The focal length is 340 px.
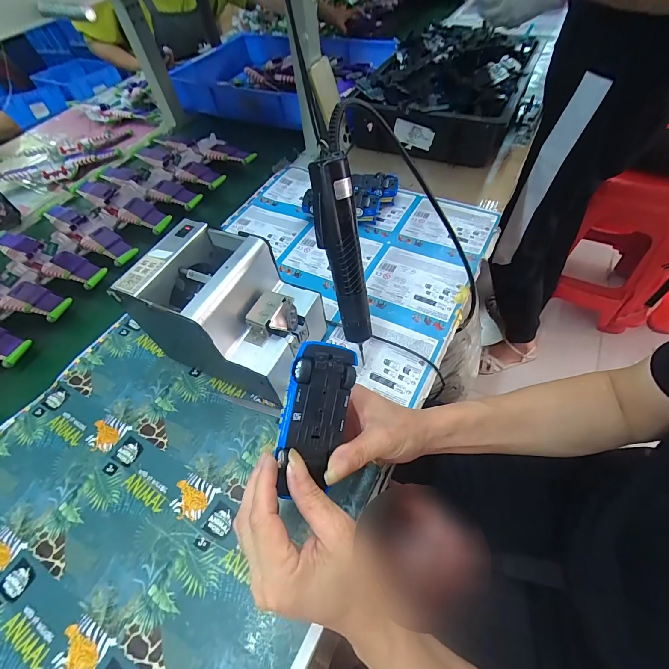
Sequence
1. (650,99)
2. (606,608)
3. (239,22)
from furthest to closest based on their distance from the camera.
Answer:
(239,22), (650,99), (606,608)

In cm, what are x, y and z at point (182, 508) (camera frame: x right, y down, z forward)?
(-16.0, 18.3, 35.8)

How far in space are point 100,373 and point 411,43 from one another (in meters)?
0.922

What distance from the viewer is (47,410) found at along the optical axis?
1.450 ft

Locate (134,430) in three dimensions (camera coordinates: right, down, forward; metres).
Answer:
(-0.245, 0.117, 0.415)

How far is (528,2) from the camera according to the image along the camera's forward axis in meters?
0.559

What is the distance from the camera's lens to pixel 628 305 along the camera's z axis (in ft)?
3.818

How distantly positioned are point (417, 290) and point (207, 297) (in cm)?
29.6

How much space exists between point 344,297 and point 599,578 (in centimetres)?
38.3

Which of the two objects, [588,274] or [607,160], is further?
[588,274]

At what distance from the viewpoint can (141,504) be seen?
1.195 feet

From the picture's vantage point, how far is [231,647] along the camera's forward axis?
0.291 meters

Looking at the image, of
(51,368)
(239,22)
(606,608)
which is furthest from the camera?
(239,22)

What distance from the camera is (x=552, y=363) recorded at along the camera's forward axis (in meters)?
1.436

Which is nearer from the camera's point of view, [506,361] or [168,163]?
[168,163]

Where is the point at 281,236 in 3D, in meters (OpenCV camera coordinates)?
(-0.094, -0.174, 0.604)

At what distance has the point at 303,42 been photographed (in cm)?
65.8

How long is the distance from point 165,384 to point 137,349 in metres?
0.082

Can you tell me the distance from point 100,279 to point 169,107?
2.129 feet

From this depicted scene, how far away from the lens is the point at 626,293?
44.76 inches

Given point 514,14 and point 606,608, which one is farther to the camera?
point 514,14

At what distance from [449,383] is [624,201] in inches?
27.04

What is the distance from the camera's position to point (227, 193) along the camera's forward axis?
778mm
